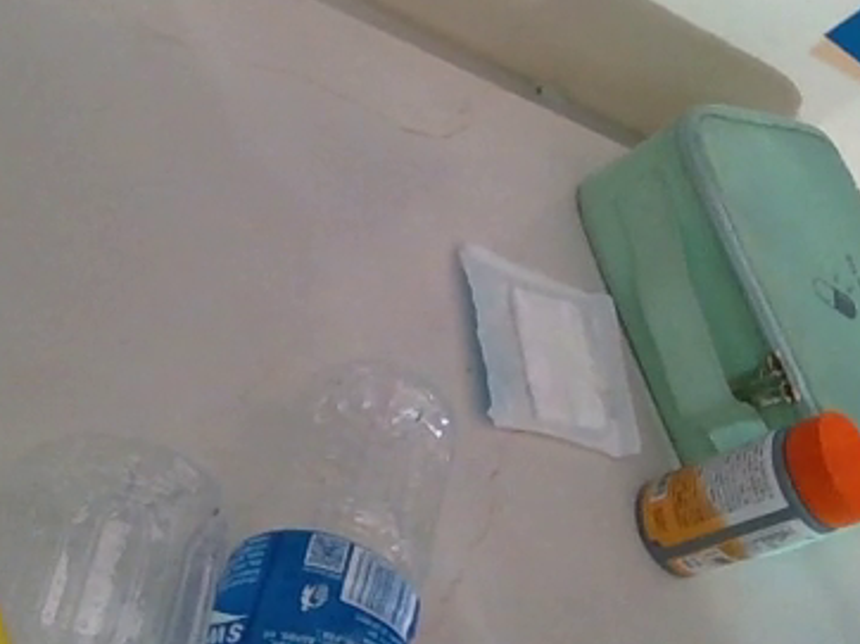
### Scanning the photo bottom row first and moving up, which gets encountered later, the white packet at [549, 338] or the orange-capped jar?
The white packet

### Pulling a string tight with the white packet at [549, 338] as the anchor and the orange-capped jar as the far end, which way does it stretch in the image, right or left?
Right

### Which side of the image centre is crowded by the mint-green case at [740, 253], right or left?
Right

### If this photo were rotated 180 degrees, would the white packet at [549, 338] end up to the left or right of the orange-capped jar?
Right

